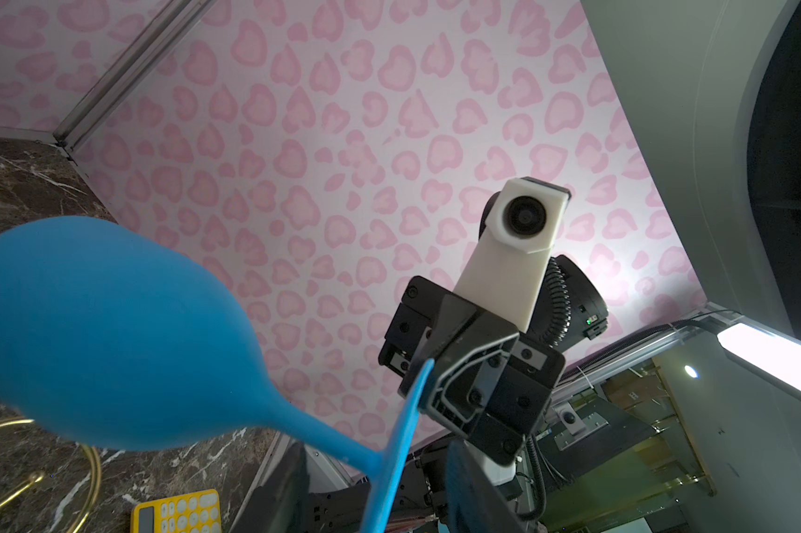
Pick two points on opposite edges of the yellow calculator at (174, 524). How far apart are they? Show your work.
Real size ≈ 13.1 cm
Edge pixels: (131, 524), (220, 524)
Size in the image = 220 - 131 = 89 px
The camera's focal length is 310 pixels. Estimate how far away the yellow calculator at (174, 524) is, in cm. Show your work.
Distance = focal length * real size / size in the image = 310 * 13.1 / 89 = 45.6 cm
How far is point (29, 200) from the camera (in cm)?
51.0
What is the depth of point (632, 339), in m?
0.684
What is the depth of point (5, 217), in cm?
47.0
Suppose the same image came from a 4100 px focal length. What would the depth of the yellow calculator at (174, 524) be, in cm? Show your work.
Distance = focal length * real size / size in the image = 4100 * 13.1 / 89 = 603.5 cm
